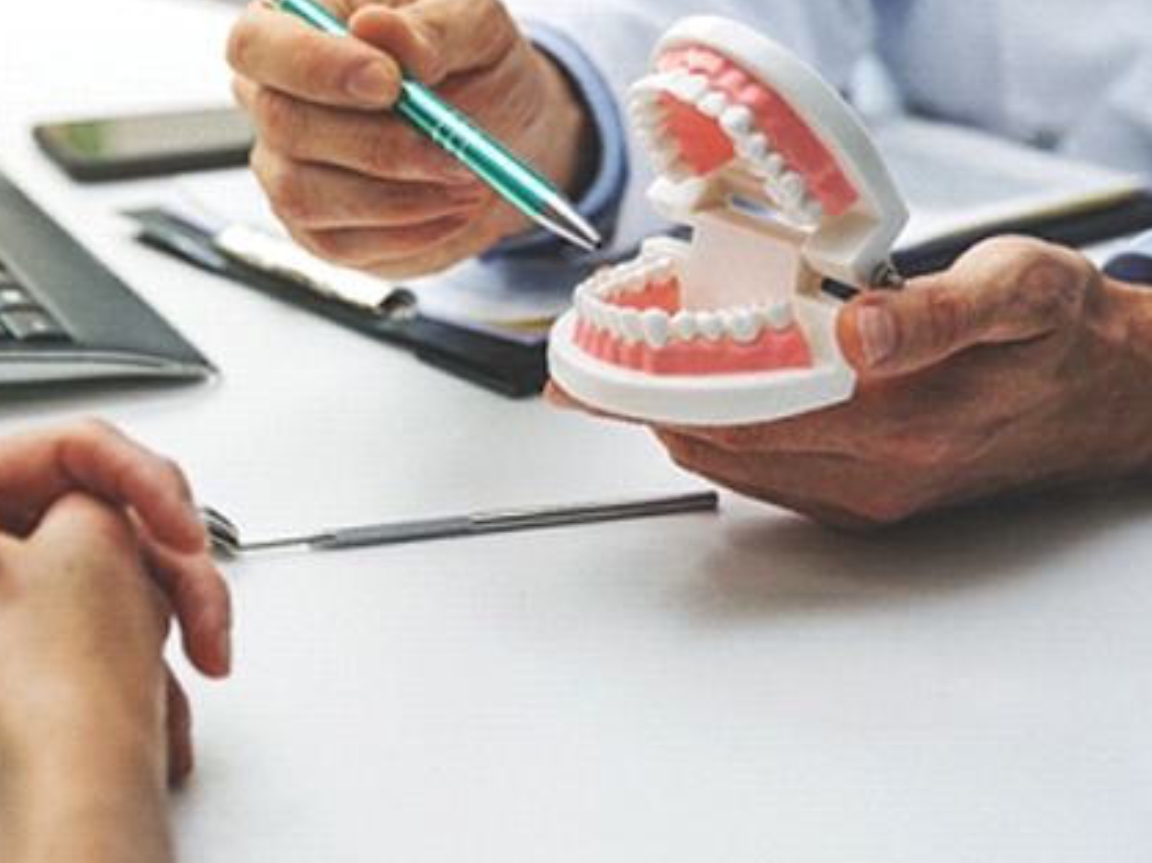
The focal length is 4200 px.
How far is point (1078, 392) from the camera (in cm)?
127.8
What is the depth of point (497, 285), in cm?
148.7
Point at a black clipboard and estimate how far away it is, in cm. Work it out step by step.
Position in the image: (367, 318)
Endpoints: (125, 213), (544, 379)
Apparent size = √((544 - 125)² + (379 - 213)²) = 451 px
Physical size ≈ 15.3 cm
Distance = focal length · physical size / apparent size = 4200 · 15.3 / 451 = 142.5 cm
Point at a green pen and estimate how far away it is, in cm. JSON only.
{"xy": [456, 133], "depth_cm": 134.7}
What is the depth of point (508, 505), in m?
1.295
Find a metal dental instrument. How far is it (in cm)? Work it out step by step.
Position in the image: (447, 525)
Endpoints: (210, 541), (712, 503)
Apparent size = √((712 - 210)² + (541 - 503)²) = 503 px
Physical size ≈ 15.2 cm
Distance = focal length · physical size / apparent size = 4200 · 15.2 / 503 = 126.9 cm
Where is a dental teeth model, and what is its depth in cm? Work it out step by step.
Position in the image: (742, 241)
Endpoints: (679, 420), (789, 53)
Apparent size = √((789 - 679)² + (420 - 53)²) = 383 px
Physical size ≈ 11.0 cm
Distance = focal length · physical size / apparent size = 4200 · 11.0 / 383 = 120.6 cm
